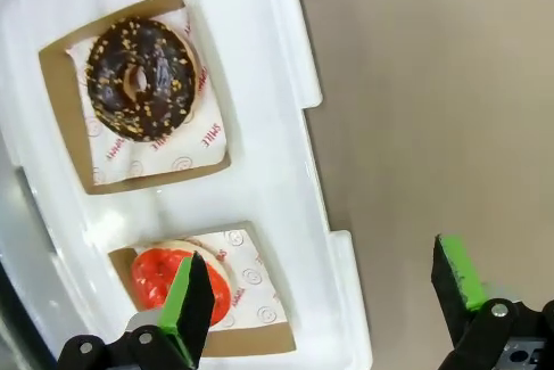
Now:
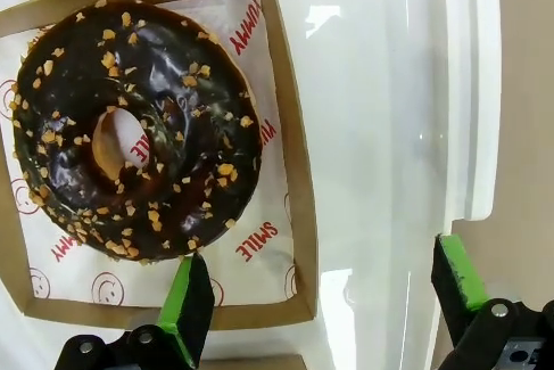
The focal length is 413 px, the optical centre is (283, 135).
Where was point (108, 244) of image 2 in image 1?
[129, 127]
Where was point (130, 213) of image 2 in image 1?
[137, 108]
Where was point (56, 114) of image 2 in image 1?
[105, 69]
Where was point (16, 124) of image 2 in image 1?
[87, 78]
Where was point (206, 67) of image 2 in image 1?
[164, 40]
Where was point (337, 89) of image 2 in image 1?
[235, 46]
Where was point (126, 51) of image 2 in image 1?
[133, 38]
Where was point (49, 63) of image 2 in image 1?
[101, 47]
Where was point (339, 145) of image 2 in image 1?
[241, 75]
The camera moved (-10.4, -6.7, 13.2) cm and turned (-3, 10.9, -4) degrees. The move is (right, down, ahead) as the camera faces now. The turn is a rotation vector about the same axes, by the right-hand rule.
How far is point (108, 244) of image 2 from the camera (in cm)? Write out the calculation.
Same point in image 1: (129, 127)
Lens distortion: too large to triangulate
Estimated depth: about 13.1 cm
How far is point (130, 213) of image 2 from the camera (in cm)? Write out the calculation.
Same point in image 1: (137, 108)
Lens distortion: too large to triangulate
Estimated depth: about 12.5 cm
